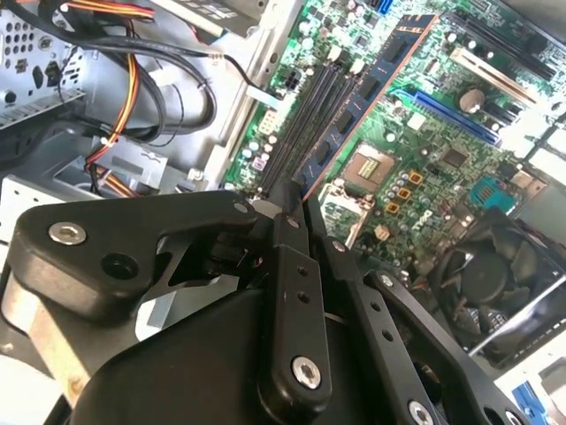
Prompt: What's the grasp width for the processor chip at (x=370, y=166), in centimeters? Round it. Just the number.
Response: 4

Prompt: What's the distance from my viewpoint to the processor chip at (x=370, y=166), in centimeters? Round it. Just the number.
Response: 34

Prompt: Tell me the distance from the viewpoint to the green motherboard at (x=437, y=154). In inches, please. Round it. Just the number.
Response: 13

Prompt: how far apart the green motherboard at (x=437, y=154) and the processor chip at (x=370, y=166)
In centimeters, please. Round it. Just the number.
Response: 6

